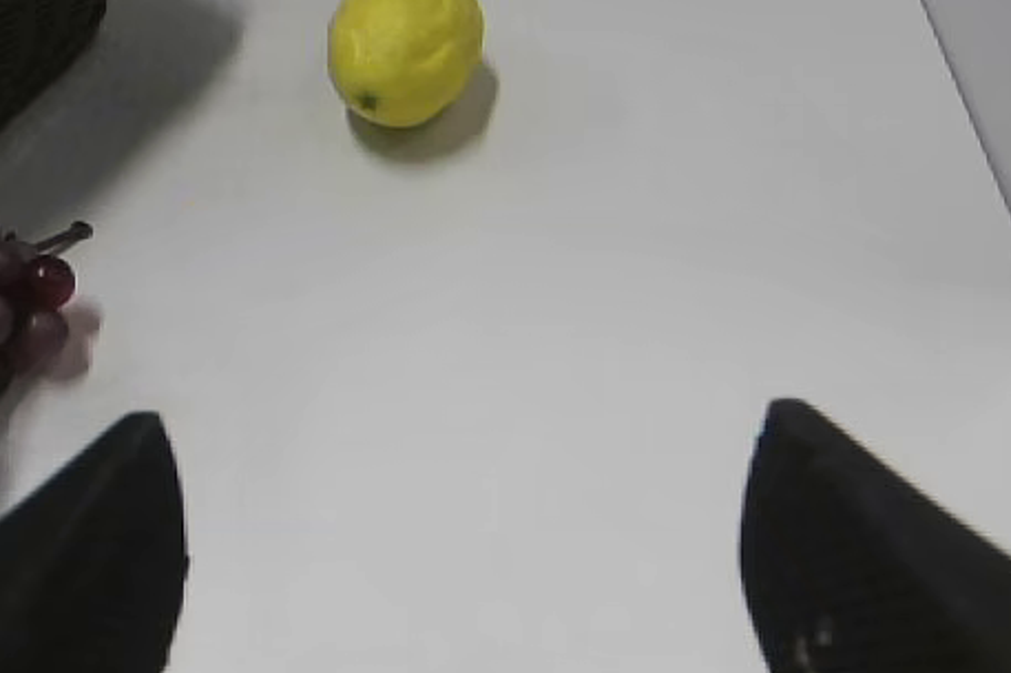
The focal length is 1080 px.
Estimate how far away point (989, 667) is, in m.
0.074
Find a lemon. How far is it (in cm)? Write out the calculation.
Position in the image: (405, 25)
Opposite edges: (338, 7), (471, 74)
Span in the image = √((471 - 338)² + (74 - 7)²) = 149 px
True span ≈ 5.8 cm
Distance from the camera = focal length × true span / span in the image = 1080 × 5.8 / 149 = 42.0 cm
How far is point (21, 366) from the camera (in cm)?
36.8
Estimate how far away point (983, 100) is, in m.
0.478
